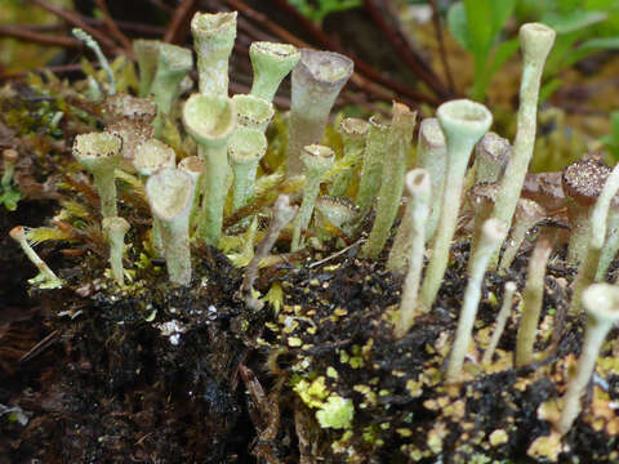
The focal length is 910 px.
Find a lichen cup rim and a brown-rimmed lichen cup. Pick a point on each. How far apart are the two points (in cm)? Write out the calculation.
Lichen cup rim: pixel (209, 117), depth ≈ 11.0 cm
Brown-rimmed lichen cup: pixel (213, 156), depth ≈ 11.4 cm
Offset across the image ≈ 0.4 cm
Depth offset = 11.4 - 11.0 = 0.4 cm
Total distance = √(offset across the image² + depth offset²) = √(0.4² + 0.4²) = 0.6 cm
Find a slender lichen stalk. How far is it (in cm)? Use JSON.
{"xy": [525, 119], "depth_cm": 11.3}
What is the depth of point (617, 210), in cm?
11.6
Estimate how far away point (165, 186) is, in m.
0.111
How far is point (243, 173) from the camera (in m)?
0.126
